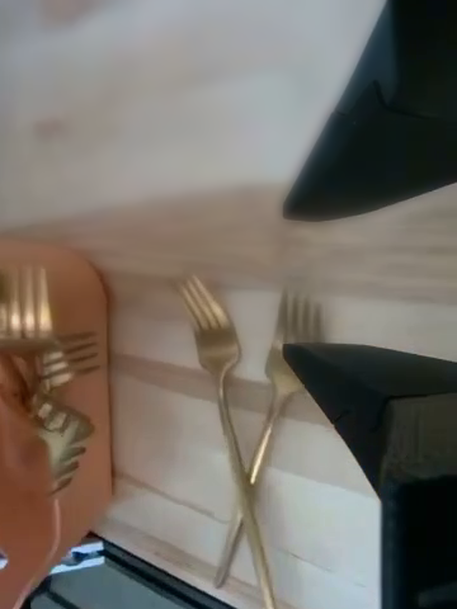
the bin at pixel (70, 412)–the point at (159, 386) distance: 5.8 centimetres
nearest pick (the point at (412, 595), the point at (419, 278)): the point at (412, 595)
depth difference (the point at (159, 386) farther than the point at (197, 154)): 3.9 centimetres
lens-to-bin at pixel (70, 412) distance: 18.7 centimetres
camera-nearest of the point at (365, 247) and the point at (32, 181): the point at (365, 247)
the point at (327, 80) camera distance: 16.0 centimetres
